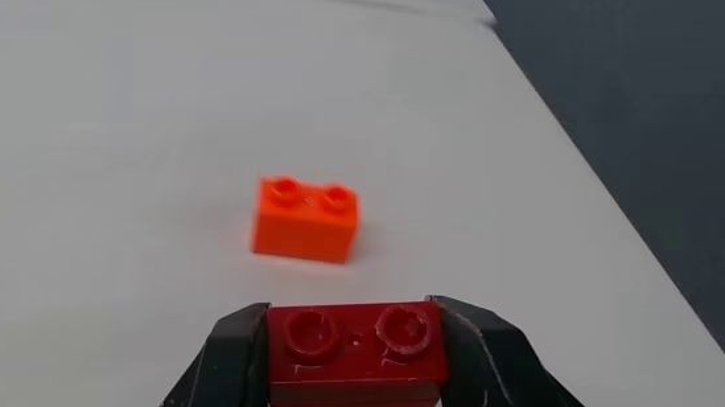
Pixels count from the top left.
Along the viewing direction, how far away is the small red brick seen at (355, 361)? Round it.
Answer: The small red brick seen at (355, 361) sits about 9 centimetres away.
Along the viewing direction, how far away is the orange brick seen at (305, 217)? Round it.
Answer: The orange brick seen at (305, 217) sits about 16 centimetres away.
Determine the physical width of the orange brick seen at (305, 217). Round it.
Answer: Close to 3 centimetres.
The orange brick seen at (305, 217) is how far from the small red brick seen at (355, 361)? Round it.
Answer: The distance is about 8 centimetres.
